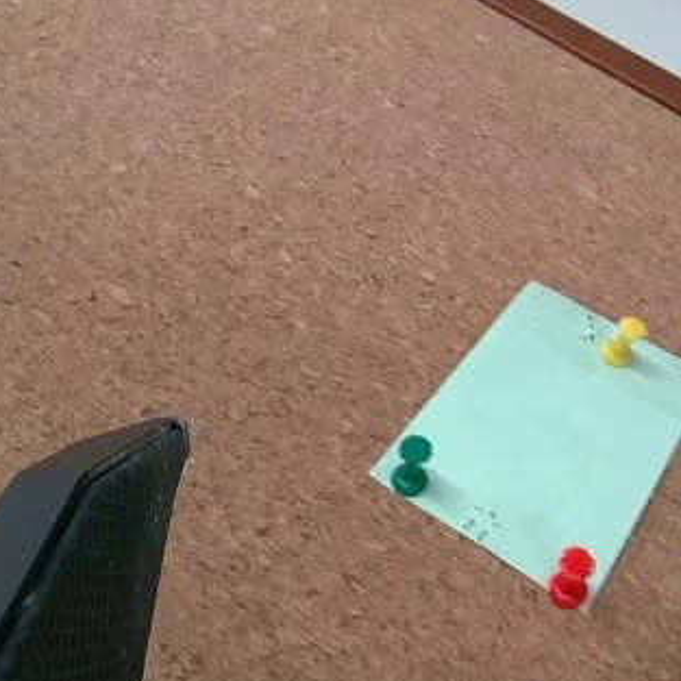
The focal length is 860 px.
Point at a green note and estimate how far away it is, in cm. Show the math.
Pixel: (547, 440)
Endpoints: (455, 368), (649, 499)
Span in the image = sqrt((649 - 455)^2 + (499 - 368)^2) = 234 px
True span ≈ 5.1 cm
Distance from the camera = focal length * true span / span in the image = 860 * 5.1 / 234 = 18.7 cm
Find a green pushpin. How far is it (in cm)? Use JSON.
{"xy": [410, 466], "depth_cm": 17.1}
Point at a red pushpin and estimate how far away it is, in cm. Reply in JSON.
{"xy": [571, 584], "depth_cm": 15.9}
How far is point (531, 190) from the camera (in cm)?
24.3
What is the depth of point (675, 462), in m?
0.188
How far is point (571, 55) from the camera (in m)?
0.298
